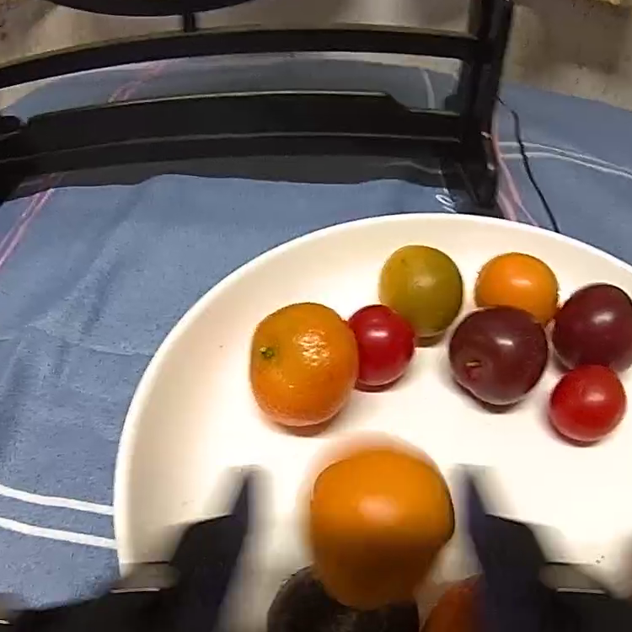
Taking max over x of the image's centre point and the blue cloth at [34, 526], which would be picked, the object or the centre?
the centre
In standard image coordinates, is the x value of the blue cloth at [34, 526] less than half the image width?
yes
